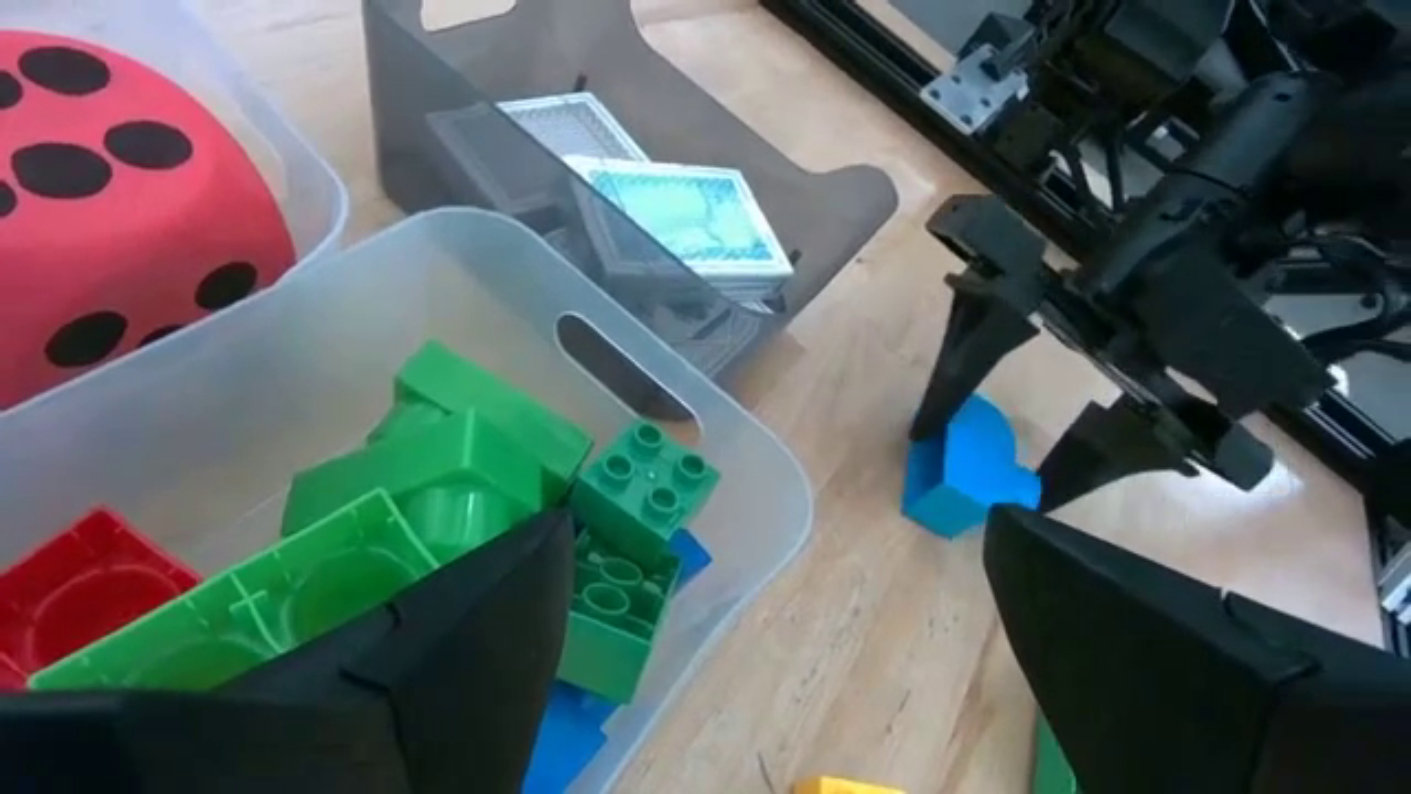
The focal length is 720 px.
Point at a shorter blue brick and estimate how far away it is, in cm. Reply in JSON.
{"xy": [966, 477], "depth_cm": 30.8}
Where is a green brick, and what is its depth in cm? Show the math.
Pixel: (649, 481)
Opposite edges: (602, 539), (677, 446)
Apparent size = sqrt((677 - 602)^2 + (539 - 446)^2) = 119 px
Physical size: about 3.4 cm
Depth = focal length * physical size / apparent size = 720 * 3.4 / 119 = 20.6 cm
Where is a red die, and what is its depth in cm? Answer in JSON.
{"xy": [144, 234], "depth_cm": 16.4}
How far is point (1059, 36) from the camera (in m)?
0.470
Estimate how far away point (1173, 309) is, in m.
0.264
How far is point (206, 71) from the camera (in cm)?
20.4
